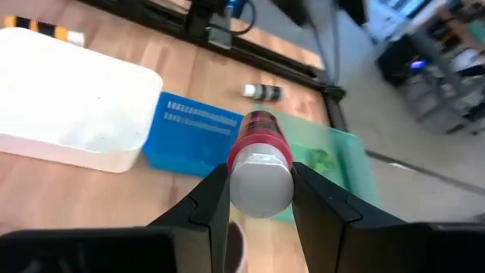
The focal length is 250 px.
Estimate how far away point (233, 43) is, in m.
0.600
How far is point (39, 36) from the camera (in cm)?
30.9
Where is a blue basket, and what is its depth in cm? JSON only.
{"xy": [194, 130], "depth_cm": 42.7}
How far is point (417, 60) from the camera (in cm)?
288.4
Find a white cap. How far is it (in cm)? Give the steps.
Position in the image: (260, 179)
Edge pixels: (261, 143), (261, 217)
Size in the image = 217 - 143 = 74 px
Real size ≈ 3.1 cm
Distance from the camera = focal length * real size / size in the image = 250 * 3.1 / 74 = 10.5 cm
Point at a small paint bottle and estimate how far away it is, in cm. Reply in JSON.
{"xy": [268, 93], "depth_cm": 53.4}
